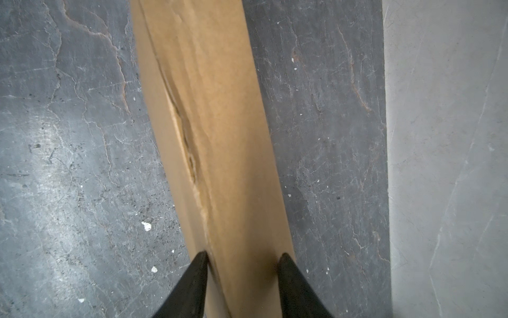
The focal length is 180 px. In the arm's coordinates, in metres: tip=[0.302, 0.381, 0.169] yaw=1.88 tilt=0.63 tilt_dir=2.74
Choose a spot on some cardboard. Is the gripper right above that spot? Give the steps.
Cardboard: at (200, 85)
Going straight down, the gripper lands at: (240, 261)
Offset right in the picture ≈ -0.023 m
Offset up in the picture ≈ 0.080 m
Picture right, in the arm's axes = (cos(yaw), sin(yaw)) = (cos(1.88), sin(1.88)) = (-0.304, 0.953)
Picture up, in the arm's axes = (-sin(yaw), cos(yaw)) = (-0.953, -0.304)
Move = offset right * picture right + offset up * picture up = -0.023 * (-0.304, 0.953) + 0.080 * (-0.953, -0.304) = (-0.069, -0.046) m
Target = tip + move = (0.302, 0.381) + (-0.069, -0.046) = (0.233, 0.335) m
Length of the move = sqrt((-0.069)^2 + (-0.046)^2) = 0.083 m
Lined up (within 0.02 m)? 0.083 >= 0.02, so no
